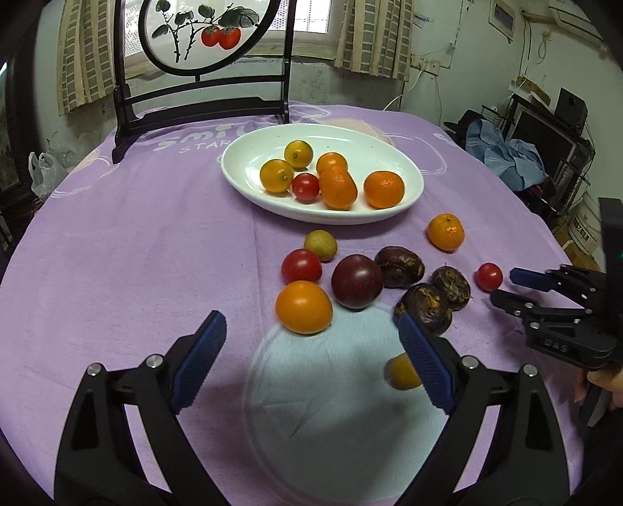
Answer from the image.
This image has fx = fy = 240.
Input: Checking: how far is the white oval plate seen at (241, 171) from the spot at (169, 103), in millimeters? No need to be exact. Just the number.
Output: 921
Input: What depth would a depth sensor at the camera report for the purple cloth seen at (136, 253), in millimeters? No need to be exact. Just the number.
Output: 184
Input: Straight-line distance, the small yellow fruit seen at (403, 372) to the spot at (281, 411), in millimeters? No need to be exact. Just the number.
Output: 79
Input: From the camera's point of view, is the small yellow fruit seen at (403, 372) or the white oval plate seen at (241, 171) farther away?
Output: white oval plate
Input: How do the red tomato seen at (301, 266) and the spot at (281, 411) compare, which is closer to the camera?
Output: spot at (281, 411)
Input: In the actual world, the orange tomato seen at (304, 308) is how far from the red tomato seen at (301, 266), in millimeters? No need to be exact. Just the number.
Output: 36
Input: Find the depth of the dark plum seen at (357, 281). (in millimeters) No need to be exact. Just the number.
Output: 159
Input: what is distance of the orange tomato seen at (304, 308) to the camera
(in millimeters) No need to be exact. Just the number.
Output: 144
